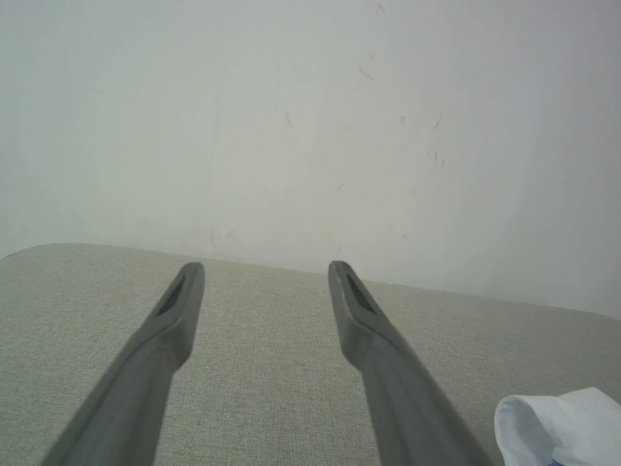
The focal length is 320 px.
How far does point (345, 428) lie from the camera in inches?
10.18

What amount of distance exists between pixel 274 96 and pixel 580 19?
1.730ft

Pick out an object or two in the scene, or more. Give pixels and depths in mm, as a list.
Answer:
- garment (577, 427): 200 mm

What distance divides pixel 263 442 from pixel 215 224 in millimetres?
474

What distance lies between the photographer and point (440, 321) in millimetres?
435

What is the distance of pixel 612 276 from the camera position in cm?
77.1

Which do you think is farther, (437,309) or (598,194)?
(598,194)

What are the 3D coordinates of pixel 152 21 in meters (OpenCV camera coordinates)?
(-0.259, -0.350, 0.479)

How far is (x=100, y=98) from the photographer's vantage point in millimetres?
522

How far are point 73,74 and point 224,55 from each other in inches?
10.83

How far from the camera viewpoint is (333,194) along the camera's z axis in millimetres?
632

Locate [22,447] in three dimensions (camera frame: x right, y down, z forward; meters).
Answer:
(-0.196, 0.148, 0.190)

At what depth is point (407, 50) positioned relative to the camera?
53.1 centimetres

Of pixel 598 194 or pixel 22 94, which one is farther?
pixel 598 194

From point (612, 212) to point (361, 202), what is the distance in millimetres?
536

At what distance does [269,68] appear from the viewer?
525 millimetres

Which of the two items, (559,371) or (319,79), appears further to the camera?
(319,79)

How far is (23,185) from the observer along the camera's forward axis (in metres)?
0.577
